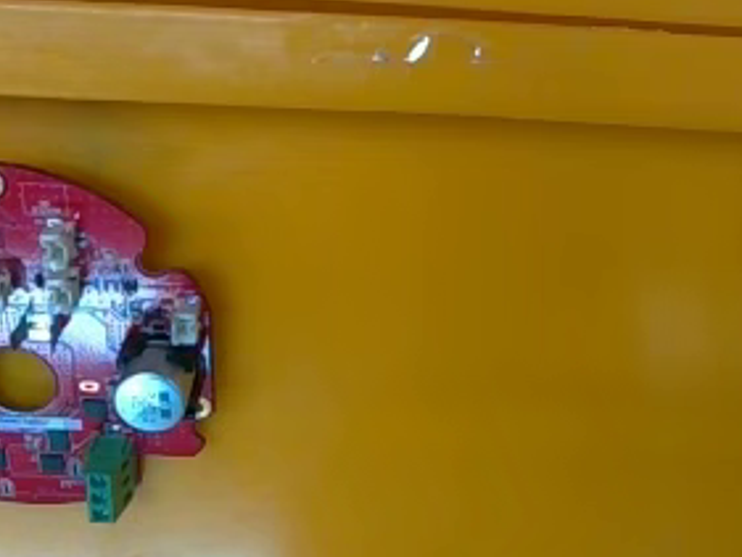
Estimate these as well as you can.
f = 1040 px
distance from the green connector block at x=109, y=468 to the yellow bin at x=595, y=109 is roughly 14.2 cm
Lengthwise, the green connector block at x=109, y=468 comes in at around 2.0 cm.
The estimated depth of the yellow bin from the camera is 16.7 cm.
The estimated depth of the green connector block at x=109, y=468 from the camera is 24.1 cm.
